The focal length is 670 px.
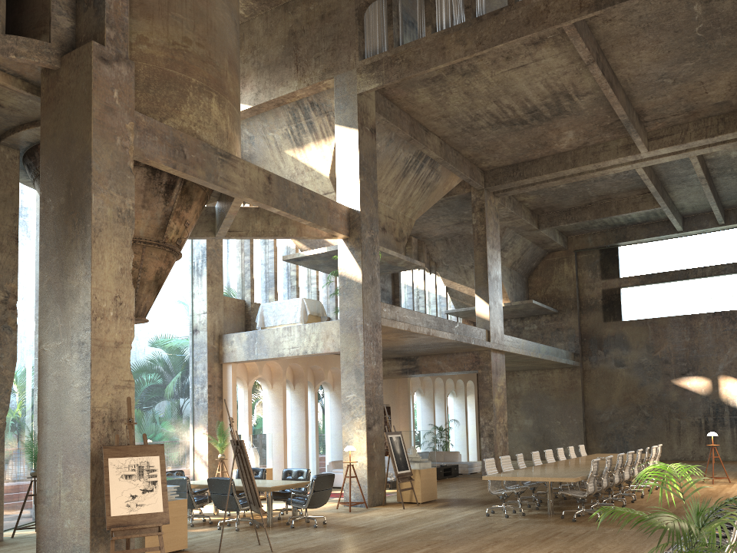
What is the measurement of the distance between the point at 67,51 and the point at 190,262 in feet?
148

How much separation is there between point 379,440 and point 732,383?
17.2m

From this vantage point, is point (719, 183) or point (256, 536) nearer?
point (256, 536)

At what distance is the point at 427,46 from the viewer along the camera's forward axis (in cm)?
1442

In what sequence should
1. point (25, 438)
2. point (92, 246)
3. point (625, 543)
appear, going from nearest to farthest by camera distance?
point (92, 246) < point (625, 543) < point (25, 438)

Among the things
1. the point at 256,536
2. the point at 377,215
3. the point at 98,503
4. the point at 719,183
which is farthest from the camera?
the point at 719,183

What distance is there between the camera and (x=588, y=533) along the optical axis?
31.6ft

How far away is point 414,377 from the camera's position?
2482 cm

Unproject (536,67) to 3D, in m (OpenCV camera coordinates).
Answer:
(3.66, -4.48, 15.54)

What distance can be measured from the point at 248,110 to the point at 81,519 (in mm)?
11711

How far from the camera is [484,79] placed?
16.0 meters

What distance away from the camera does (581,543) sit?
29.1ft

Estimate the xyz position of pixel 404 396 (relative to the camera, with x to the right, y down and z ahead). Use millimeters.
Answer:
(1315, 4307, 23939)

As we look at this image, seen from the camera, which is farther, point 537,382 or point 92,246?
point 537,382

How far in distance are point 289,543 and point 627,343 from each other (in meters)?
21.3

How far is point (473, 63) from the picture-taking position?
50.2ft

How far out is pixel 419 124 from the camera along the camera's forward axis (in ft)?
59.1

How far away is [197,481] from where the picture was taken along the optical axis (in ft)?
40.6

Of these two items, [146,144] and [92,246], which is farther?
[146,144]

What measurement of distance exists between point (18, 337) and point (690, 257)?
1941 inches

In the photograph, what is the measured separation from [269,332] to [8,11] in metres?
7.90

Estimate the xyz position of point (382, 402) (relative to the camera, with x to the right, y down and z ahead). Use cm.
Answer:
(31, 271, 1433)

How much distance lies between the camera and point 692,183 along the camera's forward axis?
23069mm
